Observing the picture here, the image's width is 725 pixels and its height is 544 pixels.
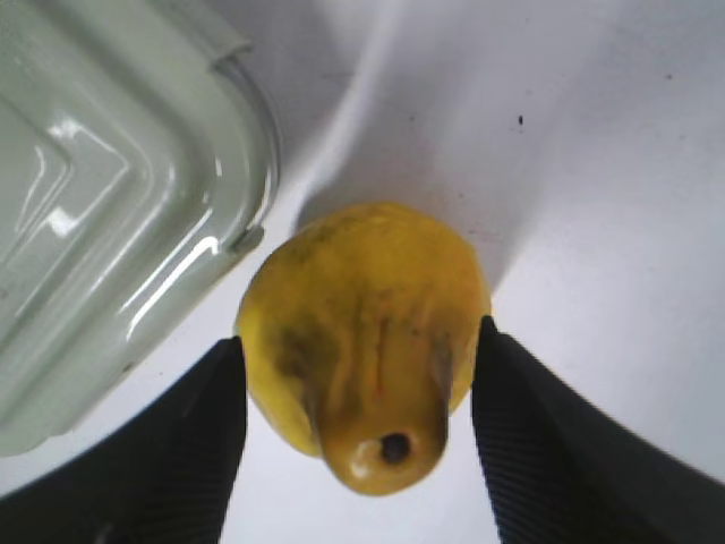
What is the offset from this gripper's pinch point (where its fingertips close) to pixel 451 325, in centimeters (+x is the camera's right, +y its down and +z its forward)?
(2.1, -0.9, 0.5)

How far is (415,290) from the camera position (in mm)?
126

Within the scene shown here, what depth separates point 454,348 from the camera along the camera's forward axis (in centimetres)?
12.5

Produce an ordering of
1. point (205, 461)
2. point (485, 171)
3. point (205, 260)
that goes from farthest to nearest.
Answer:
point (485, 171)
point (205, 260)
point (205, 461)

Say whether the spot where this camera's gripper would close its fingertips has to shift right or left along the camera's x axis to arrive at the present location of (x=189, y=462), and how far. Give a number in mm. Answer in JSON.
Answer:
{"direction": "left", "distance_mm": 25}

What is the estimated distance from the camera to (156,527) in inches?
2.71

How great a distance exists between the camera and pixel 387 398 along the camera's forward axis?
0.107m

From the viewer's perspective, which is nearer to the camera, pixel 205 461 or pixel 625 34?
pixel 205 461

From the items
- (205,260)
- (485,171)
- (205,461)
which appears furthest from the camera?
(485,171)

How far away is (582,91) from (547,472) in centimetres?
10.8

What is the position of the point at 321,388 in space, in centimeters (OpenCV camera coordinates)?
(-0.9, 2.8, 11.5)

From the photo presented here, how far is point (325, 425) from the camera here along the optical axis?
0.109 m

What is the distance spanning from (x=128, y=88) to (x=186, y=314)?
57 millimetres

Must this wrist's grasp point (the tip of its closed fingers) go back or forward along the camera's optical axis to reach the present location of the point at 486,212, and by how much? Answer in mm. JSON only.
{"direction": "forward", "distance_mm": 48}

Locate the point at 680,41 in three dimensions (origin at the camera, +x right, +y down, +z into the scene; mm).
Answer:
(80, -54, 143)

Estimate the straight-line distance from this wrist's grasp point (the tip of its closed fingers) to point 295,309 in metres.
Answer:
0.021

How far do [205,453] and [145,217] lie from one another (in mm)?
53

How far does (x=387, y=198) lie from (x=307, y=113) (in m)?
0.035

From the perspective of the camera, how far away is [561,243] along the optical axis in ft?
0.553

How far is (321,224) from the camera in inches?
5.81

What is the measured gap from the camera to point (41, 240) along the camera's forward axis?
0.412 ft

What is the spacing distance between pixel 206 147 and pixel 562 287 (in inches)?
4.59

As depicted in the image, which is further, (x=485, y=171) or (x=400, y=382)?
(x=485, y=171)

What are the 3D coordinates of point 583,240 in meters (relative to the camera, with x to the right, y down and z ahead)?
(0.066, -0.003, 0.167)

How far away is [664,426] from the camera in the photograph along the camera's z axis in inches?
7.34
